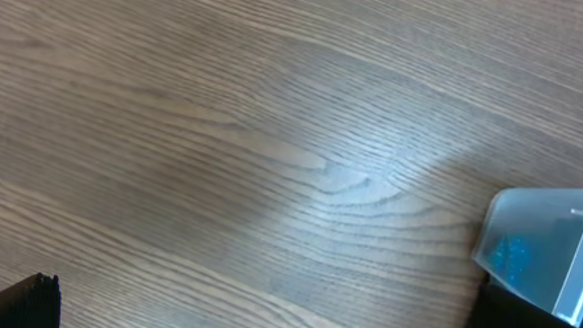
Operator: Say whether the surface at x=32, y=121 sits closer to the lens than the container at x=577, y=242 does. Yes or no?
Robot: No
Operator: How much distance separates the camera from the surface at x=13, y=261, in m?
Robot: I'd say 0.346 metres.
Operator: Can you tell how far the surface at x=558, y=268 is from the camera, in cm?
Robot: 25.9 centimetres.
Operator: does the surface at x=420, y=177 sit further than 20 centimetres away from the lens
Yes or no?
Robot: Yes
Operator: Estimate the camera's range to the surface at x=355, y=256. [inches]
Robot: Approximately 14.3 inches.
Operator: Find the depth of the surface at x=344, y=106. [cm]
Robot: It's 35.8 centimetres away.
